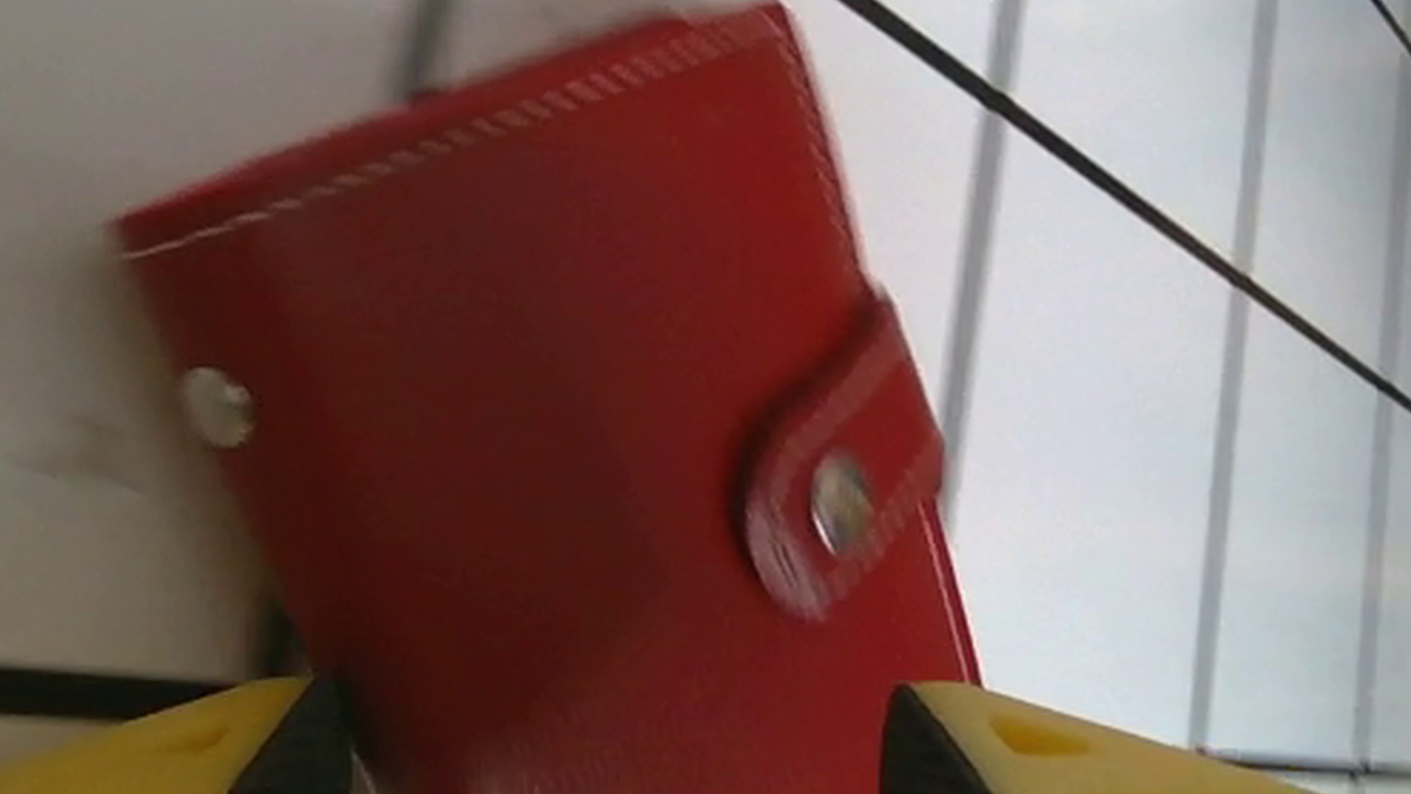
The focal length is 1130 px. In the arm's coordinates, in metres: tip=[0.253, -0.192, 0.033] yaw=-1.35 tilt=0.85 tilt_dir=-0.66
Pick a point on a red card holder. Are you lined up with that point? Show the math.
Red card holder: pixel (550, 379)
Spot straight below the gripper: (538, 704)
Error right in the image ≈ 0.001 m
Error up in the image ≈ 0.029 m
Image right, in the arm's axes = (cos(yaw), sin(yaw)) = (cos(-1.35), sin(-1.35)) = (0.219, -0.976)
Image up, in the arm's axes = (-sin(yaw), cos(yaw)) = (0.976, 0.219)
Move = error right · image right + error up · image up = 0.001 · (0.219, -0.976) + 0.029 · (0.976, 0.219) = (0.029, 0.005) m
New position = tip + move = (0.253, -0.192) + (0.029, 0.005) = (0.282, -0.187) m
Distance to move = √(0.029² + 0.005²) = 0.029 m
Lined up (within 0.02 m)? 0.029 ≥ 0.02, so no
